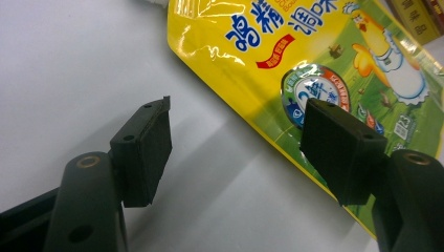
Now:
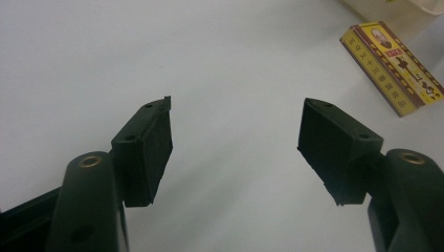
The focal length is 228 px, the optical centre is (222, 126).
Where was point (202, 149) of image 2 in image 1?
[123, 100]
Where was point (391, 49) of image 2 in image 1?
out of view
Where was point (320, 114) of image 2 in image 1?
on the gripper
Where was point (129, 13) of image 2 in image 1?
out of view
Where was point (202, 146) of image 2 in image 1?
[123, 95]
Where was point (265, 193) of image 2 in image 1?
[222, 163]
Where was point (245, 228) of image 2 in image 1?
[190, 215]
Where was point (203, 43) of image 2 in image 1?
out of view
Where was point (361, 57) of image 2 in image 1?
out of view
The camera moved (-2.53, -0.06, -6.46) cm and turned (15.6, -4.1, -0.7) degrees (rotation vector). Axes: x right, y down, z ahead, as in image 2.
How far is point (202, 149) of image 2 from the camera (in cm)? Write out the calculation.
Match in image 1: (123, 100)
Lens distortion: small
Without the rotation = (123, 100) rotated by (-15.6, 4.1, 0.7) degrees = (141, 161)
Shift in x = 141 - 202 = -61 px
Pixels from centre = 141 - 222 = -81 px
Depth = (focal length * move right - pixels from centre * move ahead) / shift = (228 * (-2.53) - (-81) * (-6.46)) / (-61) = (-576.84 - 523.26) / (-61) = -1100.1 / (-61) = 18.0 cm
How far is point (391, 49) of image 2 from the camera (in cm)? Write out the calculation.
Match in image 1: out of view, so can't triangulate
Estimated depth ≈ 26.7 cm
